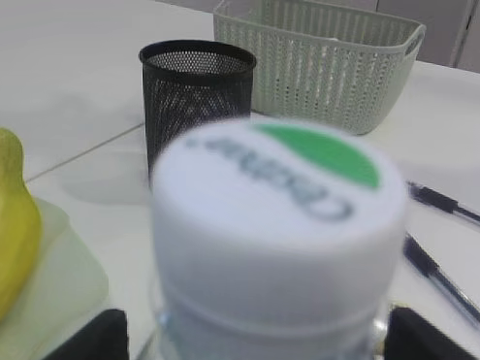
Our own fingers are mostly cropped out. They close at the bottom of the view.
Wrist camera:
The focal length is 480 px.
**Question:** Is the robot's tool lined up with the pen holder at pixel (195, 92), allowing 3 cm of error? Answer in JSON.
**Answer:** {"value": false}

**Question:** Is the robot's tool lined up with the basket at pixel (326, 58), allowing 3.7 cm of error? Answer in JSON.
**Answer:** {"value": false}

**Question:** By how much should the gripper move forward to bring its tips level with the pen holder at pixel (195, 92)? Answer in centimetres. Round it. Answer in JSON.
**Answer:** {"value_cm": 22}

